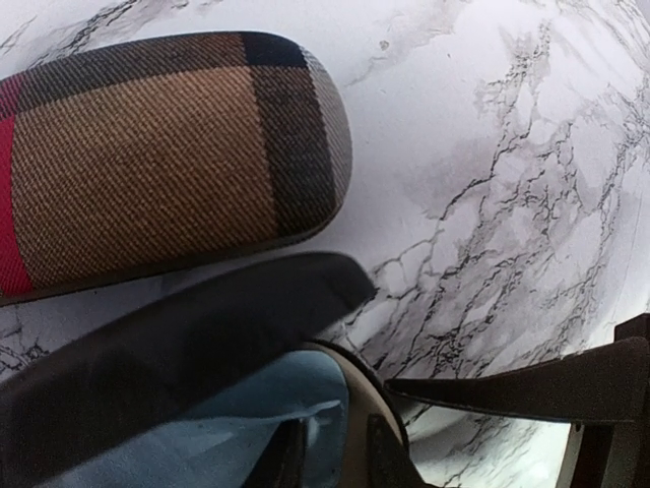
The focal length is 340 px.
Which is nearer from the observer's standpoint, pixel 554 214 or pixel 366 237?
pixel 366 237

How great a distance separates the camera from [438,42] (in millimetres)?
135

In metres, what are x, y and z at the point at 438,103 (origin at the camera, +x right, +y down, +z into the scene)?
(0.045, -0.062, 0.130)

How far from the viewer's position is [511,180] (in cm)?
13.8

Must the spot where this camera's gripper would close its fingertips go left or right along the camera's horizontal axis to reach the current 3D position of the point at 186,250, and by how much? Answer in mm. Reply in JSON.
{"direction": "left", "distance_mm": 31}

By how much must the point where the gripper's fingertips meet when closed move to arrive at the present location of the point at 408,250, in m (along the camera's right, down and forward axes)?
(0.027, -0.053, 0.028)

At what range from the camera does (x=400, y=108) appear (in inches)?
4.92

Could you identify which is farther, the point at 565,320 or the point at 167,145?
the point at 565,320

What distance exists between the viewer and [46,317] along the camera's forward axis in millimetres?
85

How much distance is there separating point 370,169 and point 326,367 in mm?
68

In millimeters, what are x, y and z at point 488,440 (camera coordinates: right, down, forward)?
(69, 84, 126)

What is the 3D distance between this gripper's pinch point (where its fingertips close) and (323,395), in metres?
0.011

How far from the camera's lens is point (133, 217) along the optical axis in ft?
0.201

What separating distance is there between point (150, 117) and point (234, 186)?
0.025 m

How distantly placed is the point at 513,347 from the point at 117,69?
170 millimetres

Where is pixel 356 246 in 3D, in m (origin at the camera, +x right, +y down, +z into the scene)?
(0.009, -0.002, 0.115)

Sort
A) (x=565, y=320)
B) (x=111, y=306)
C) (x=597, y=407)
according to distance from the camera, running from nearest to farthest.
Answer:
(x=597, y=407) → (x=111, y=306) → (x=565, y=320)

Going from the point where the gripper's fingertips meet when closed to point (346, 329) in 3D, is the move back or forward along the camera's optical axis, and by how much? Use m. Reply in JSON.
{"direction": "forward", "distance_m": 0.019}

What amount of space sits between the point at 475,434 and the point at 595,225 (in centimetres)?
13.4

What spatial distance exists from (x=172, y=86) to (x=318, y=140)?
0.037 metres

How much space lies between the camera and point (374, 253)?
11.7 centimetres

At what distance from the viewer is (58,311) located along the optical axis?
3.39 inches

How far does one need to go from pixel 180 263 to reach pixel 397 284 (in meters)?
0.075

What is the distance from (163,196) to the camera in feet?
0.208

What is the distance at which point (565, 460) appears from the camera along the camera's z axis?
91 millimetres

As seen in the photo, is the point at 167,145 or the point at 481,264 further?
the point at 481,264

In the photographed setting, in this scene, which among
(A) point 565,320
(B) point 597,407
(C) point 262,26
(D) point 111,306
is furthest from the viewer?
(A) point 565,320
